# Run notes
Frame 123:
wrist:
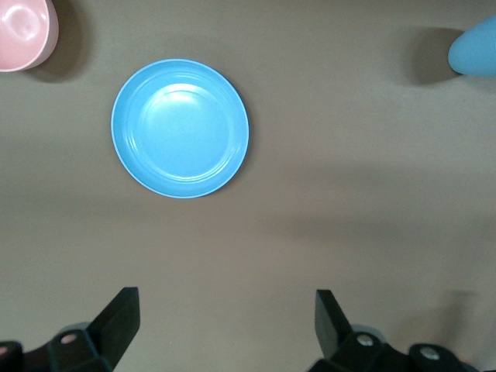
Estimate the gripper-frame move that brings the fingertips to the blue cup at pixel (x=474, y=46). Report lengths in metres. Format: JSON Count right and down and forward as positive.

{"right_m": 0.293, "down_m": -0.209, "forward_m": 0.230}

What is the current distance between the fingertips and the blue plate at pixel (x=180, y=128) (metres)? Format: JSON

{"result_m": 0.333}

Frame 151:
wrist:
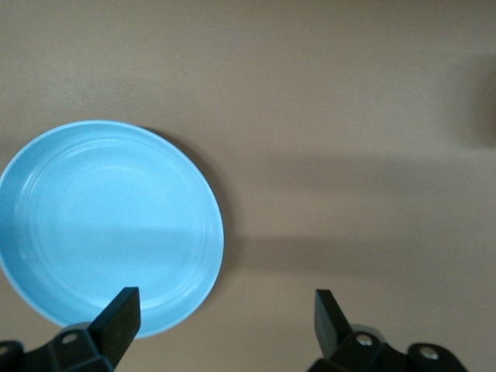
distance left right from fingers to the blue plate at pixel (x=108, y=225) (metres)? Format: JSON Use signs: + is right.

{"right_m": -0.118}

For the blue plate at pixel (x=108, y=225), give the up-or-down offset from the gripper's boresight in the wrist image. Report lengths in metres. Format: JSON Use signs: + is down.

{"down_m": -0.012}

